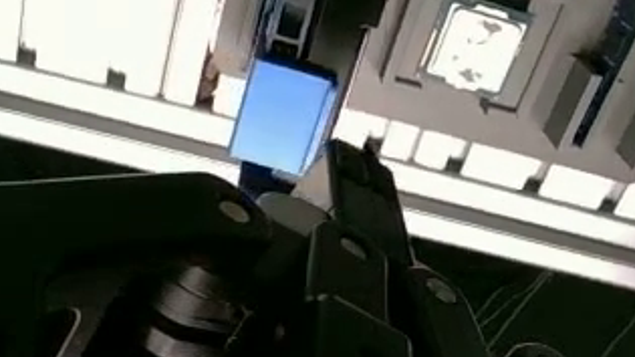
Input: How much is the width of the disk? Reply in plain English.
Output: Somewhere near 2.1 centimetres.
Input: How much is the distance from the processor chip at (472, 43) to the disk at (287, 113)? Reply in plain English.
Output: I'd say 16.0 centimetres.
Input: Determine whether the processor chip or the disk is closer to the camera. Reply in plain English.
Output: The closer one is the disk.
